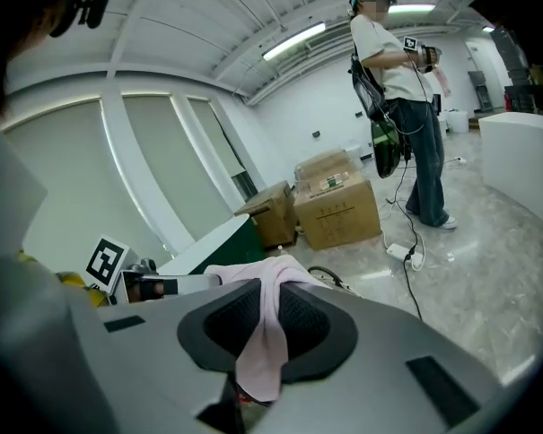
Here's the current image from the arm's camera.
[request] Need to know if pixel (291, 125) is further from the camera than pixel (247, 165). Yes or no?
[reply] Yes
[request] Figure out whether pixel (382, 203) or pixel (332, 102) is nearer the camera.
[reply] pixel (382, 203)
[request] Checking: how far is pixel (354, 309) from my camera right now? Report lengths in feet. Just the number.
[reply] 0.2
